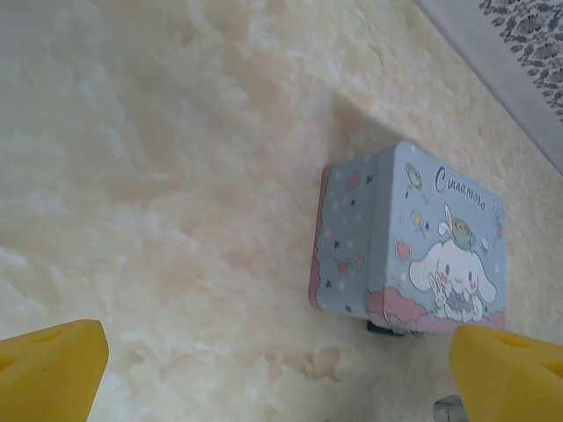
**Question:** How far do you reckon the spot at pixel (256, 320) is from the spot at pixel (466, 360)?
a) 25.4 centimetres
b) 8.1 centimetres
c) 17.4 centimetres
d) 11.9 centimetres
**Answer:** c

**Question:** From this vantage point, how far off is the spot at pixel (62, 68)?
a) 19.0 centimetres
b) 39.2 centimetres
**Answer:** a

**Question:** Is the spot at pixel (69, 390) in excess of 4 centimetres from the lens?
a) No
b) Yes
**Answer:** b

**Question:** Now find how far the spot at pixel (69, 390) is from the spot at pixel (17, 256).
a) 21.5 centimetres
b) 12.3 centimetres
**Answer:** b

